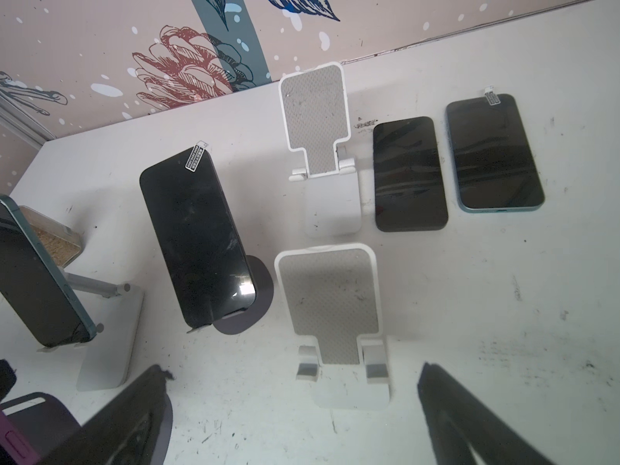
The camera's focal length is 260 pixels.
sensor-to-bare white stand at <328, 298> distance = 178 mm.
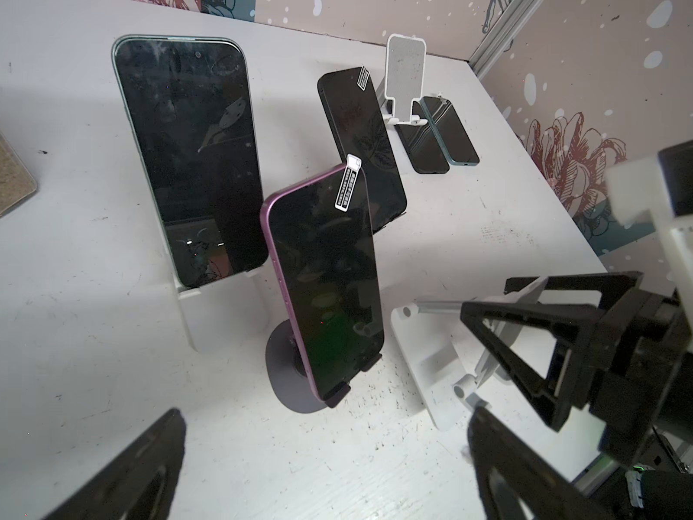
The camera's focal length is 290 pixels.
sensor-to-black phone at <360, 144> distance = 290 mm.
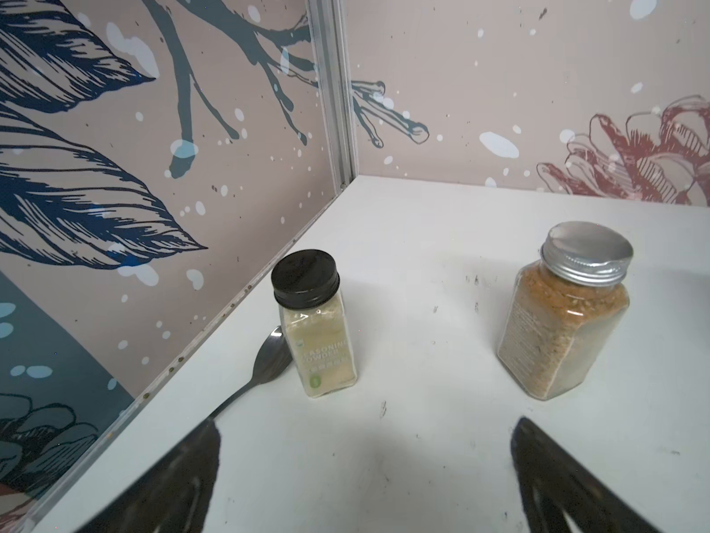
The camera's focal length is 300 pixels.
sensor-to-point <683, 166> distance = 387 mm.
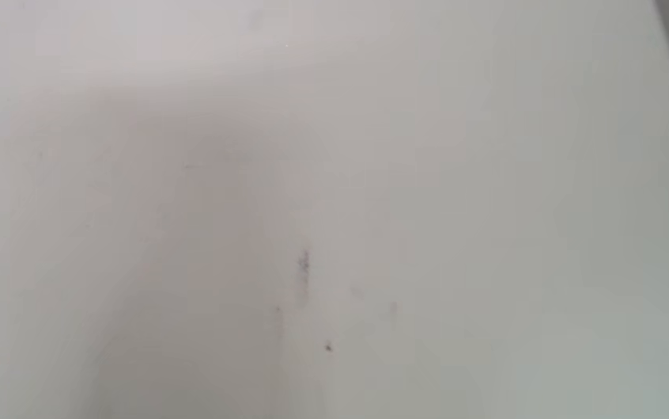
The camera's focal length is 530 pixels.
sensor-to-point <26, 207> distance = 120 mm.
